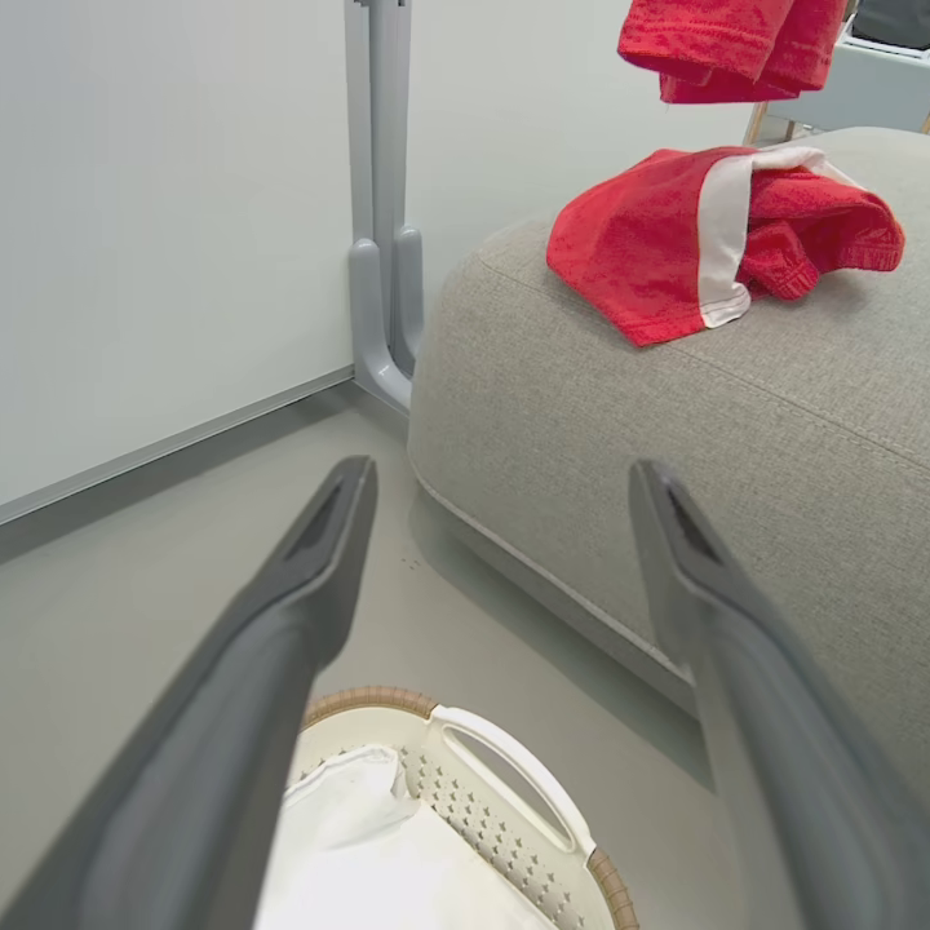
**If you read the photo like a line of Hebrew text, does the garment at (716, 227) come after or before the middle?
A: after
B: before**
B: before

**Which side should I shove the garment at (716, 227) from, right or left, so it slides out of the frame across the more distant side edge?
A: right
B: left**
A: right

